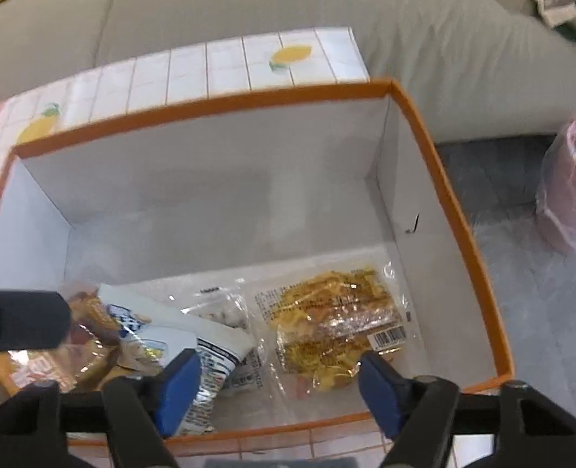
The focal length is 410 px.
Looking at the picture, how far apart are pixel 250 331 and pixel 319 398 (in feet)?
0.242

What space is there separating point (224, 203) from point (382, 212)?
13.8 cm

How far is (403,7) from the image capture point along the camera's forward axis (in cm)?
57.0

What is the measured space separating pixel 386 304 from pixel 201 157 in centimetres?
17.7

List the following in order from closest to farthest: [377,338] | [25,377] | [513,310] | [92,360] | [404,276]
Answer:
[25,377], [92,360], [377,338], [404,276], [513,310]

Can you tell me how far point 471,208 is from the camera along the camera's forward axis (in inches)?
32.91

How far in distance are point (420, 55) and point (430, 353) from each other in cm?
51.7

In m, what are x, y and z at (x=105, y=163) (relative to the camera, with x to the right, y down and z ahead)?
(-0.142, -0.057, 0.296)

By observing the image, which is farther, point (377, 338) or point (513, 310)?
point (513, 310)

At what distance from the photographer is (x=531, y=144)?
0.886 m

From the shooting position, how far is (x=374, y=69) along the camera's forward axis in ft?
1.985

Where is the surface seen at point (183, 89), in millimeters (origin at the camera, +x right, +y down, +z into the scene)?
(-123, -173, 455)

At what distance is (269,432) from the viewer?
16.1 centimetres

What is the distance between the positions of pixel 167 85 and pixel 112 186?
200 millimetres

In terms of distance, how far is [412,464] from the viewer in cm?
5.8

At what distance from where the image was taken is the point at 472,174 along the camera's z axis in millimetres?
877

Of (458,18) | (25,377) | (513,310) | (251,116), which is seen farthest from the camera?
(513,310)

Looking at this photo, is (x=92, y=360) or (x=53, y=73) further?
(x=53, y=73)

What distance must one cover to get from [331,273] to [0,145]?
45.8cm

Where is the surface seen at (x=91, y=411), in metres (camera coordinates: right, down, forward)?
(-0.042, 0.037, 0.075)

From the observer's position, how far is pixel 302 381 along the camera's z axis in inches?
10.24

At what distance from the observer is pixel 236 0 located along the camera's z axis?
56.7 centimetres

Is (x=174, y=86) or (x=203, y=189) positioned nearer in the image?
(x=203, y=189)
